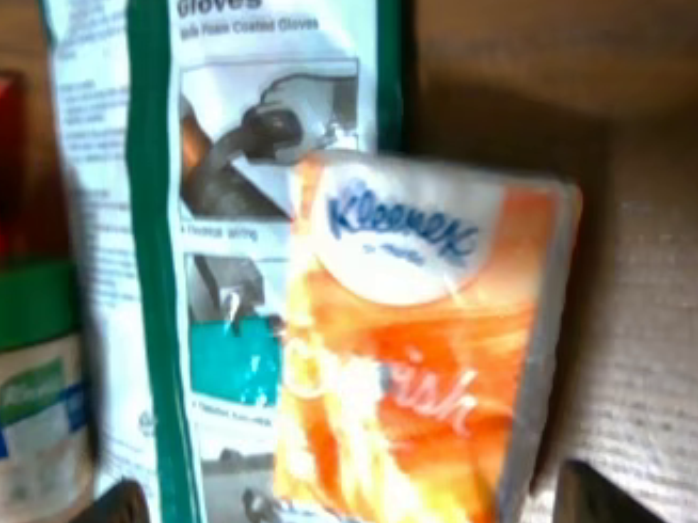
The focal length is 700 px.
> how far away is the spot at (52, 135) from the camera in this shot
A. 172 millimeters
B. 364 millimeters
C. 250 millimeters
C
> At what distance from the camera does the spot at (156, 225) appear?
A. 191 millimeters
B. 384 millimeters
A
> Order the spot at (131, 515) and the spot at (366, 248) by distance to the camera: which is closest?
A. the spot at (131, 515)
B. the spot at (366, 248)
A
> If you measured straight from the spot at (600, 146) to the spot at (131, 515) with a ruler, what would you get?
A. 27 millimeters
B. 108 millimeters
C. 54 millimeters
B
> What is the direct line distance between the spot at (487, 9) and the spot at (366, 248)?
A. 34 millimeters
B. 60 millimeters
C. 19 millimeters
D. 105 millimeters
B
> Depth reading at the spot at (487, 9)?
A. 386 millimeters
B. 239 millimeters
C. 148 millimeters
C
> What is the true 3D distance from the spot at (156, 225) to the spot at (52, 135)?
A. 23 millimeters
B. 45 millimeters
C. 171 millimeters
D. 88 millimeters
D
